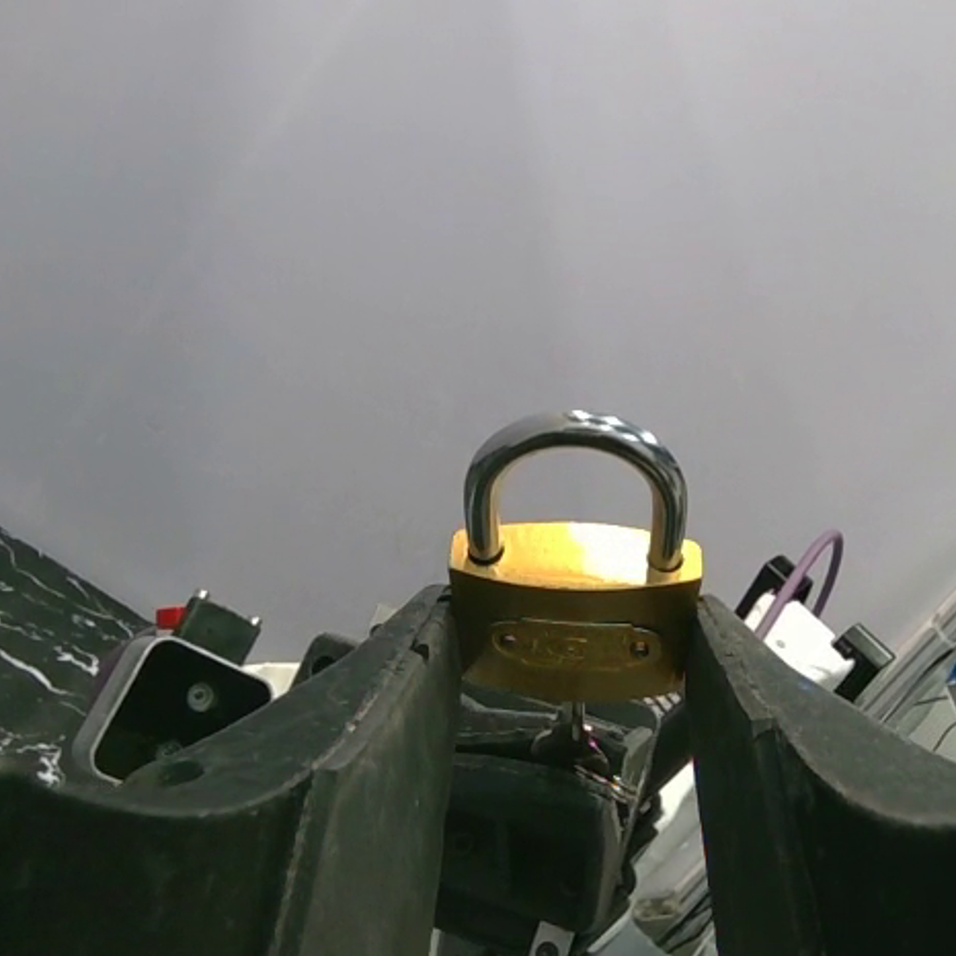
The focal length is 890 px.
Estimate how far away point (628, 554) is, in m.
0.131
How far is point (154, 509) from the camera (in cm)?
83.3
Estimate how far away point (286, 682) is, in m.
0.282
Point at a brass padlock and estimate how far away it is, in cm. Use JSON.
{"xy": [573, 593], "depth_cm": 12.5}
